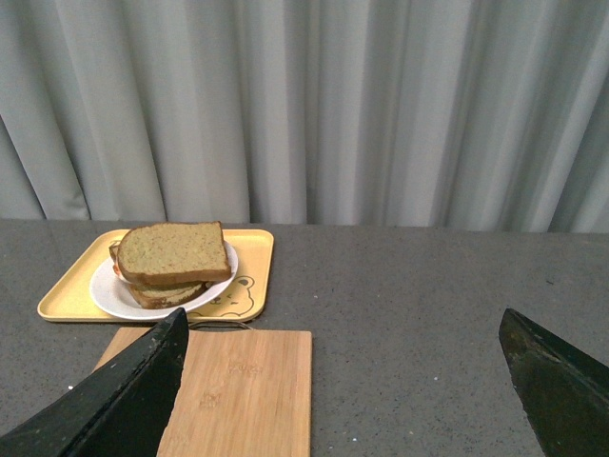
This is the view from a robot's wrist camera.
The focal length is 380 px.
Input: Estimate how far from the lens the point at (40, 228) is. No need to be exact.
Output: 73cm
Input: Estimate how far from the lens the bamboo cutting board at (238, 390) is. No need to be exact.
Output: 39cm
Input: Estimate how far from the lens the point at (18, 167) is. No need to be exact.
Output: 70cm
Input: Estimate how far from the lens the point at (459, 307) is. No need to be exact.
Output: 53cm
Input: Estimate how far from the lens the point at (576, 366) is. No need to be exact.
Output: 8cm
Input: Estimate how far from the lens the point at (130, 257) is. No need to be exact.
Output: 50cm
